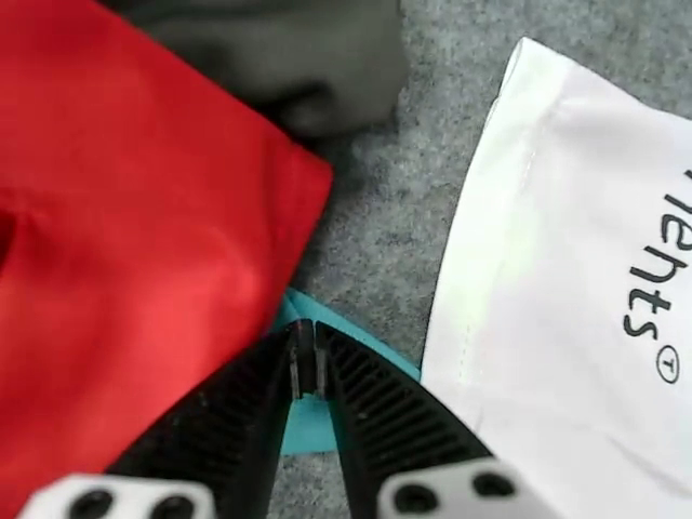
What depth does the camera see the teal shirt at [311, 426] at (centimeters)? roughly 14.4 cm
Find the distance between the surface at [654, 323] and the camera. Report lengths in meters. roughly 0.154 m
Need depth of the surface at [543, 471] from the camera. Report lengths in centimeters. roughly 15.2 cm
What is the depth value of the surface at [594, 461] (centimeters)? roughly 15.3 cm
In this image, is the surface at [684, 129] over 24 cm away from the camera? no
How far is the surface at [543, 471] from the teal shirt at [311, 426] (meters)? roughly 0.073 m
